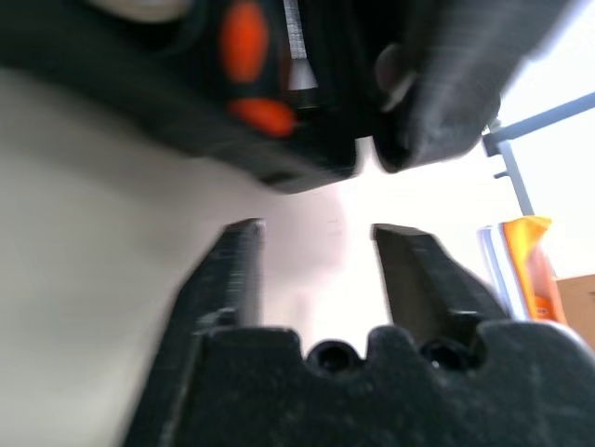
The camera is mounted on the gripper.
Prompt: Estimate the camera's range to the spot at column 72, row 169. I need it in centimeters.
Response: about 9.0 centimeters

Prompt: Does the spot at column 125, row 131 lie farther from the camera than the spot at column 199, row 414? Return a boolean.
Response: true

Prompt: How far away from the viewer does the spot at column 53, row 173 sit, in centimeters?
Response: about 8.6 centimeters

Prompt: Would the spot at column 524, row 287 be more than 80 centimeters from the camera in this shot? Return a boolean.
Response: false

